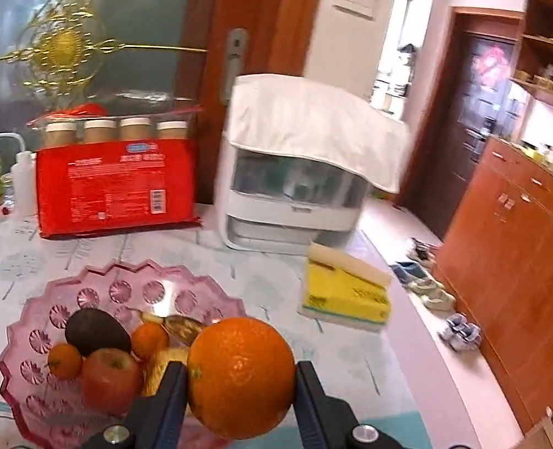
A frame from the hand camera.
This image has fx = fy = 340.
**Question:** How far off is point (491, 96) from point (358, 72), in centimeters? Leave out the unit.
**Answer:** 244.6

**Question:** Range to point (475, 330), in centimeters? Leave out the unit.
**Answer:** 161.0

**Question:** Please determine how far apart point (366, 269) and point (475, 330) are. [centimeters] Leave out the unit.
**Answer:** 158.8

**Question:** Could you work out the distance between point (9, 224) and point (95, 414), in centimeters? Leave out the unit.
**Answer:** 46.9

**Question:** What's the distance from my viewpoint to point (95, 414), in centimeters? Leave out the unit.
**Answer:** 26.7

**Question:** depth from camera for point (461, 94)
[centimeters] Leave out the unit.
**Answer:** 263.1

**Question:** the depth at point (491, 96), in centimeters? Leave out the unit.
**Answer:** 226.6

